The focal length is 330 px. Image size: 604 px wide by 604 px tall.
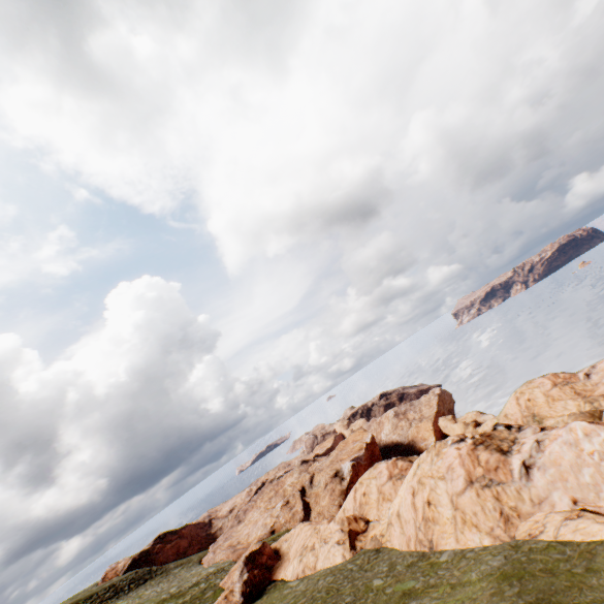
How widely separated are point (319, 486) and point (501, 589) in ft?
159

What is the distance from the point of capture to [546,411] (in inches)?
1585

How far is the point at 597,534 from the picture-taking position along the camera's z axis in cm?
1563

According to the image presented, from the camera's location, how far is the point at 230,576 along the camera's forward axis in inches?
1449

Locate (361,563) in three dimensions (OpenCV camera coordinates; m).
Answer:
(4.74, 20.51, 25.08)

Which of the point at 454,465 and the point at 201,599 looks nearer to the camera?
the point at 454,465

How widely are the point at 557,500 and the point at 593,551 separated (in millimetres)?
4936

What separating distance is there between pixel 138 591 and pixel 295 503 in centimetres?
2672

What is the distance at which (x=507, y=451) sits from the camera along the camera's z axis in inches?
903

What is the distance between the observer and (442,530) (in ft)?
74.2

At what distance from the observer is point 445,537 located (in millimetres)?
22186

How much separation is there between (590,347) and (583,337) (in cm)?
904

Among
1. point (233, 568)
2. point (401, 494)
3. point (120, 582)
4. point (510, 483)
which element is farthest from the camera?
point (120, 582)

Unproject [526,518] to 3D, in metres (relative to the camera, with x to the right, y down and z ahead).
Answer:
(13.83, 13.41, 19.60)

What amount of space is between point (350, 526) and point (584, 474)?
2036cm

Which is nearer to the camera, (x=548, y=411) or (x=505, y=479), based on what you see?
(x=505, y=479)

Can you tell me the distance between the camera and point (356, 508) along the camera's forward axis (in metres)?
36.9

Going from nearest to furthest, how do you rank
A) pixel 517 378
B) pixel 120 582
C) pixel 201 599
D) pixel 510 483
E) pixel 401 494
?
pixel 510 483
pixel 401 494
pixel 201 599
pixel 120 582
pixel 517 378

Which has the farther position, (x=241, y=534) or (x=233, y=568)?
(x=241, y=534)

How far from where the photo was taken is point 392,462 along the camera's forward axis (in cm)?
3874

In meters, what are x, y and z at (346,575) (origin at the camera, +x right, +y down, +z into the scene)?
(3.34, 20.35, 23.76)

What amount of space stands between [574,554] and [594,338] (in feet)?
256

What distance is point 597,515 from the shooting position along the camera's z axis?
1689cm
